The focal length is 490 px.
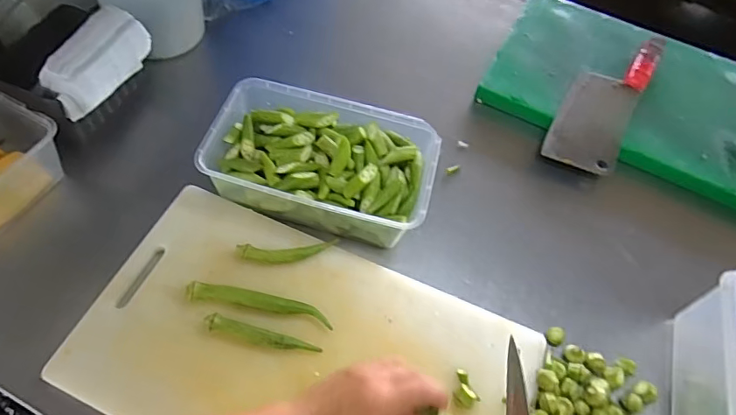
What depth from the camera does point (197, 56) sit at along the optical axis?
73.7 centimetres

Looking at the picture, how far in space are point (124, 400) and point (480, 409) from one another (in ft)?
1.081

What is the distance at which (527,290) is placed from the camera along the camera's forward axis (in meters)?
0.581

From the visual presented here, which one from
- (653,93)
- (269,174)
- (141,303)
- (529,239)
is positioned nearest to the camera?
(141,303)

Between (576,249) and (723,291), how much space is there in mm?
157

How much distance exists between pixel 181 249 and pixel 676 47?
2.682 feet

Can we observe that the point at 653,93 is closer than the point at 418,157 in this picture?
No

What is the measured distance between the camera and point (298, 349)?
48.1 centimetres

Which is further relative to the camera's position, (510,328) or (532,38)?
(532,38)

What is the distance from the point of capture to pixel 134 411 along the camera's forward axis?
437mm

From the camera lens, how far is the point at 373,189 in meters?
0.556

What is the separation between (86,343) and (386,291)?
0.997 feet

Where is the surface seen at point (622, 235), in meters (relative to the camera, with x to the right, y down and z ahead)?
(0.320, 0.035, 0.651)

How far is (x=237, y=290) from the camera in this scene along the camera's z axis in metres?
0.493

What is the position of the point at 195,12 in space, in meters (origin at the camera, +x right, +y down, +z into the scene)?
(-0.258, -0.289, 0.708)

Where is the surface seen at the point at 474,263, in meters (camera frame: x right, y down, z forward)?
(0.123, 0.066, 0.592)

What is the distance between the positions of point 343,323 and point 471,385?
0.136m

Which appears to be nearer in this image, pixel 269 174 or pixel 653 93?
pixel 269 174

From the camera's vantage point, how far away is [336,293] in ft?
1.702

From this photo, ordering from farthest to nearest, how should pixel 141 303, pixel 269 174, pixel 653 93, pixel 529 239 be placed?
pixel 653 93, pixel 529 239, pixel 269 174, pixel 141 303

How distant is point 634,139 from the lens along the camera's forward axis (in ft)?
2.327

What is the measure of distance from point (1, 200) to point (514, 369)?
0.535 metres

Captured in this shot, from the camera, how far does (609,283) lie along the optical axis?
23.97 inches
